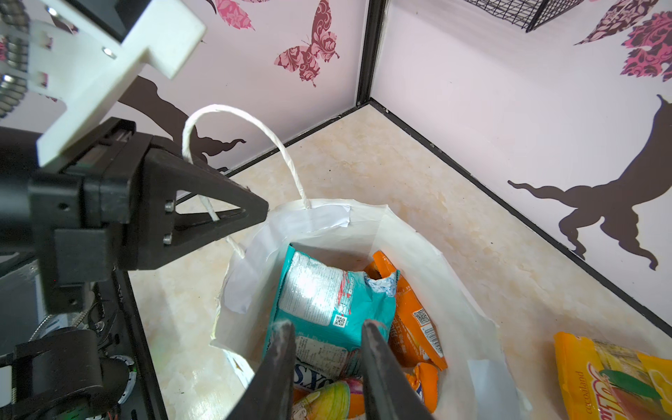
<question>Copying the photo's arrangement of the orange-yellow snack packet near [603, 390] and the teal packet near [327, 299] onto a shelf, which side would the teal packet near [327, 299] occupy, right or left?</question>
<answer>Left.</answer>
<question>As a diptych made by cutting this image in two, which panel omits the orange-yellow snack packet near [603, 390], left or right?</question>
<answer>Left.</answer>
